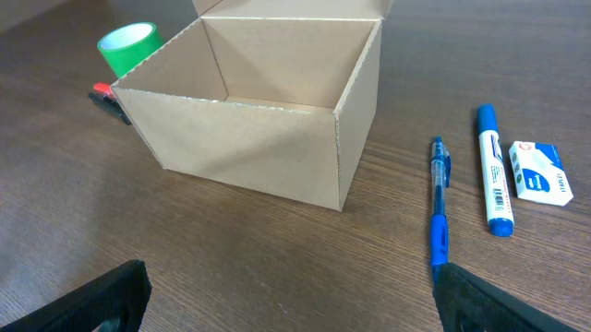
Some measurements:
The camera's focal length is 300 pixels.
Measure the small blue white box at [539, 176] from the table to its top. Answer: approx. 0.017 m
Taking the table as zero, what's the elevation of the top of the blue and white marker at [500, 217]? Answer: approx. 0.016 m
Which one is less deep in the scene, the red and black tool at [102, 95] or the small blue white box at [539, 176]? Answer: the small blue white box
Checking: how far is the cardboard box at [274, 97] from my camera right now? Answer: approx. 0.361 m
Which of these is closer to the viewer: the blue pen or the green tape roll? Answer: the blue pen
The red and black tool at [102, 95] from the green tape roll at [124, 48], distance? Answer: approx. 0.074 m
